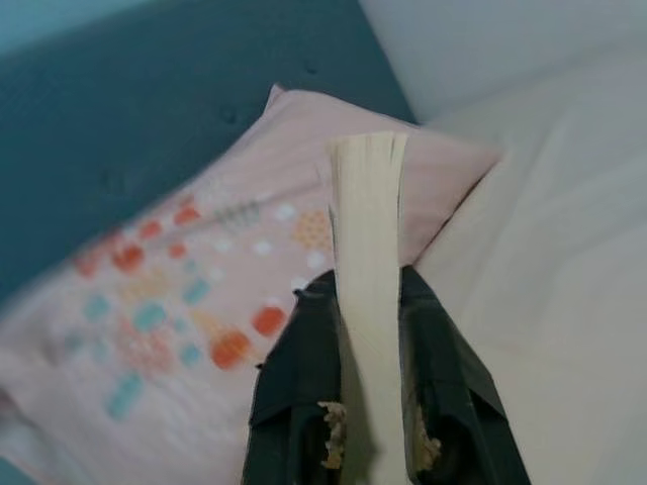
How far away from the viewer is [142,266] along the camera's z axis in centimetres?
43.6

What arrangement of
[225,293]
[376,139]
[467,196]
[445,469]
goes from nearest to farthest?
1. [445,469]
2. [376,139]
3. [225,293]
4. [467,196]

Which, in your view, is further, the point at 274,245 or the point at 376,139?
the point at 274,245

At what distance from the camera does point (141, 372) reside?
1.170 ft

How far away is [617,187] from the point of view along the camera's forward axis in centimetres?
37.2

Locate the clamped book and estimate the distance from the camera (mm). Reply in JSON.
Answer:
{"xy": [370, 264], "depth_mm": 90}

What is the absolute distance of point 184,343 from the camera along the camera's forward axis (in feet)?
1.204

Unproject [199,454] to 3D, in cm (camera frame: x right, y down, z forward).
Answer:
(-10.3, 17.7, 33.2)

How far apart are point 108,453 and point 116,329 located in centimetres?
10.5

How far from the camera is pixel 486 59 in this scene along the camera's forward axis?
802 mm

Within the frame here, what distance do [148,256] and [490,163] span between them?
45.6 cm

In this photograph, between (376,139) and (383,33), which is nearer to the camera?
(376,139)

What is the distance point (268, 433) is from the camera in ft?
0.209

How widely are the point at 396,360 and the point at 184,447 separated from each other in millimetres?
318

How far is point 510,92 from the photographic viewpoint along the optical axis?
0.772 metres

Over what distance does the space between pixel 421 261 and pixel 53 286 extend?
41.8 centimetres

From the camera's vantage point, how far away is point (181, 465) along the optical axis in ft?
1.077

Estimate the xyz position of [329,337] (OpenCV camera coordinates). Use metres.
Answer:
(0.001, 0.019, 0.078)
